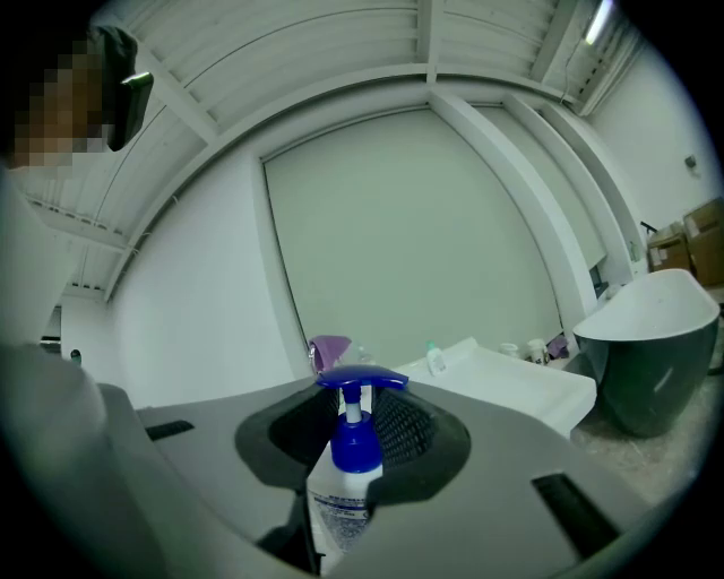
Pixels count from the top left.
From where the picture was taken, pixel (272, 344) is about 72.0 cm away.
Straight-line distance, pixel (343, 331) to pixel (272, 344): 35.1 cm.
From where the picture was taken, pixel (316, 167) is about 100.8 cm away.
